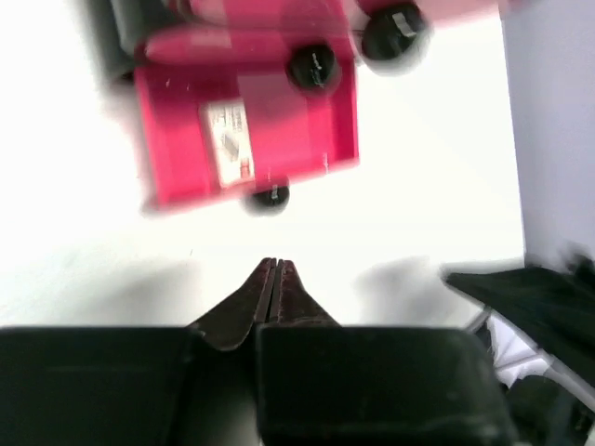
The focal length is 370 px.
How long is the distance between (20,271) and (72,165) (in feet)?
0.232

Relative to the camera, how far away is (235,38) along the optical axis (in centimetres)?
16.8

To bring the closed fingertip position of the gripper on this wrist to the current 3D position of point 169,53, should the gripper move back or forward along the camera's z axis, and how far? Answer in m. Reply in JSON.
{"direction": "forward", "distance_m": 0.029}

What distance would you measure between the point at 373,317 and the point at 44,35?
1.212ft

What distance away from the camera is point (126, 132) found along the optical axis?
0.242 m

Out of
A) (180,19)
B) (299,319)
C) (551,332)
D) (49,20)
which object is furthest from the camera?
(551,332)

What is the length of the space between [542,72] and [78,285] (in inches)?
24.72

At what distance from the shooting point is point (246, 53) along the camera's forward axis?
0.659 feet

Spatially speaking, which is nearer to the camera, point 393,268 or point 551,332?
point 551,332

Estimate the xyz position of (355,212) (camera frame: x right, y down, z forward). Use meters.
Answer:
(0.066, -0.014, 0.370)

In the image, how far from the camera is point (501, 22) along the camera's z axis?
0.491m

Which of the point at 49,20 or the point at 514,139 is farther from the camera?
the point at 514,139

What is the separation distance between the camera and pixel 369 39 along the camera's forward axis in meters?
0.156

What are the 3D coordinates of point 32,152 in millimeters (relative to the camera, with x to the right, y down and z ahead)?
(-153, -44, 214)

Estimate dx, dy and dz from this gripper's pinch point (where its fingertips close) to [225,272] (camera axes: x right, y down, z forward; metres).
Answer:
(-0.047, 0.020, 0.145)

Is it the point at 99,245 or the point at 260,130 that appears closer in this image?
the point at 99,245

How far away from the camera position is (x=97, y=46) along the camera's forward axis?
0.227 meters

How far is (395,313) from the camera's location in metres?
0.422

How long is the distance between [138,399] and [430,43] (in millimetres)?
473

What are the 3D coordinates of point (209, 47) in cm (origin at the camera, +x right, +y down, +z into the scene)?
(-4.0, -8.8, 17.8)

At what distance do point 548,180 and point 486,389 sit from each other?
0.668 m

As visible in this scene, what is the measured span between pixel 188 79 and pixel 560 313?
0.293m

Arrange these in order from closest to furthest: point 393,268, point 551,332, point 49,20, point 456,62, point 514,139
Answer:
point 49,20 < point 551,332 < point 393,268 < point 456,62 < point 514,139

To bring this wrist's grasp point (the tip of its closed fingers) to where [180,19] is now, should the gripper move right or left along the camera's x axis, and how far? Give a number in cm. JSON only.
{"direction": "left", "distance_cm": 3.7}

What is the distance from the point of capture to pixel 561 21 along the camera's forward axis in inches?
18.91

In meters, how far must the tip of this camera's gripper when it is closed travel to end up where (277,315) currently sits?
0.062

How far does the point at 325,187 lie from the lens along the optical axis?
344mm
